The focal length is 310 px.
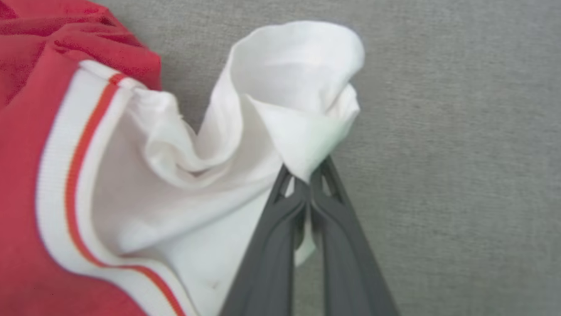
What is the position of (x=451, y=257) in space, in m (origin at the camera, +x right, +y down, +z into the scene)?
(0.090, 0.053, 0.156)

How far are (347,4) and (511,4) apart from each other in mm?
111

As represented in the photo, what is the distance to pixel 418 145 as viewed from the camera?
0.17m

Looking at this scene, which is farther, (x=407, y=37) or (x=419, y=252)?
(x=407, y=37)

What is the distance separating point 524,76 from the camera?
0.17 meters

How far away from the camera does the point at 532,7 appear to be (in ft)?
0.59

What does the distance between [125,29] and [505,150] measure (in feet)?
0.78

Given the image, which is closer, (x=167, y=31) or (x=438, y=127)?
(x=438, y=127)

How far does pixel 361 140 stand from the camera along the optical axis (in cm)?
16.9

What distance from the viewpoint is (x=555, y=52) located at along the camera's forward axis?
173mm

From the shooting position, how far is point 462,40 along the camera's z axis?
6.98 inches

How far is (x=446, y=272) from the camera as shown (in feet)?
0.51

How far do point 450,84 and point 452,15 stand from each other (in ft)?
0.16

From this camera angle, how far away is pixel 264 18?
0.19 metres

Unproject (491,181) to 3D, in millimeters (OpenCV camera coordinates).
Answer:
(117, 13, 161)

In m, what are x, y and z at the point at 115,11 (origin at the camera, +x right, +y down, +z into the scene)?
(-0.107, -0.095, 0.198)

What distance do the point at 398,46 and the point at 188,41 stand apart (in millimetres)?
129

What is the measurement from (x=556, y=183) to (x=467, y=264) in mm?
71

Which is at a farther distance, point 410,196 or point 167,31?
point 167,31

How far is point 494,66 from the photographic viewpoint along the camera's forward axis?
17.3 centimetres

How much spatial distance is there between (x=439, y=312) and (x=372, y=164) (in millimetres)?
82
